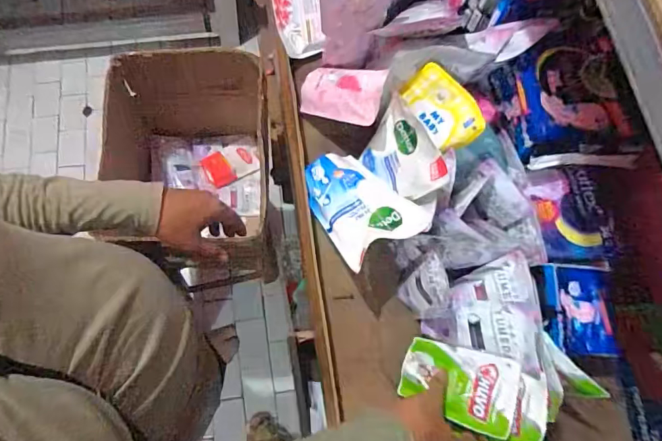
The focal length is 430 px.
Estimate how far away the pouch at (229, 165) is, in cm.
102.4
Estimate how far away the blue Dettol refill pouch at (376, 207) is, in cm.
61.9
